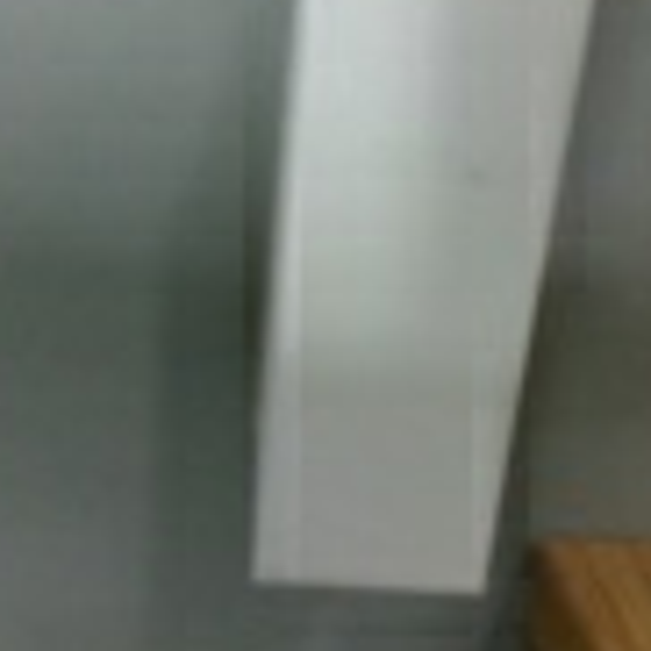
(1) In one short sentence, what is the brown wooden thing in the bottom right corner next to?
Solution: It is next to the lower end of a long, pale grey strip.
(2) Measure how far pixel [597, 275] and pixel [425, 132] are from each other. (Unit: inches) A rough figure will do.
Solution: 2
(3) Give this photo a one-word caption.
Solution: Blurry
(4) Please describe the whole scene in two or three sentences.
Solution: A long, pale grey or white strip with straight edges comes down from the top of the photo and narrows a little towards its lower end. Behind it is a plain, dull grey surface with soft darker patches. Part of a brown wooden object shows in the bottom right corner, and the whole picture is blurry.
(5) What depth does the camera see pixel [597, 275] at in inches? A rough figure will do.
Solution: 5
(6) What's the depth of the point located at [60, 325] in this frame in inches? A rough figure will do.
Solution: 5
